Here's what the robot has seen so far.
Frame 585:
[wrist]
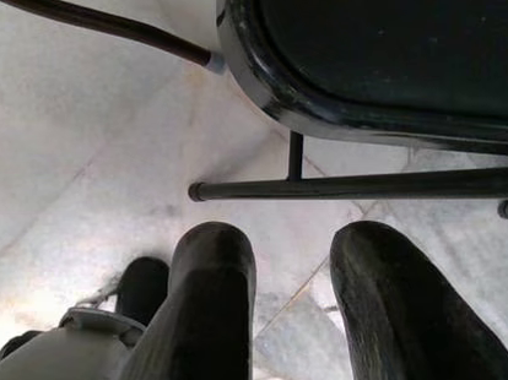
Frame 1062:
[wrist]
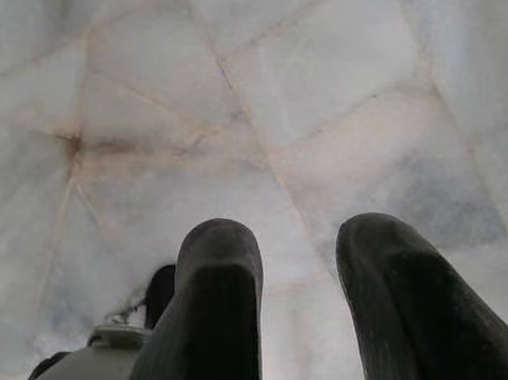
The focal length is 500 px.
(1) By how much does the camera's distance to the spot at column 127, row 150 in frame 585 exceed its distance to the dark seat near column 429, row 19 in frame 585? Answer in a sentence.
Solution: The offset in depth of the spot at column 127, row 150 in frame 585 relative to the dark seat near column 429, row 19 in frame 585 is 14.1 in.
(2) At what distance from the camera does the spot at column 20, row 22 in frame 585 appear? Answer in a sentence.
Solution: The distance from the camera to the spot at column 20, row 22 in frame 585 comes out to 24.0 in.
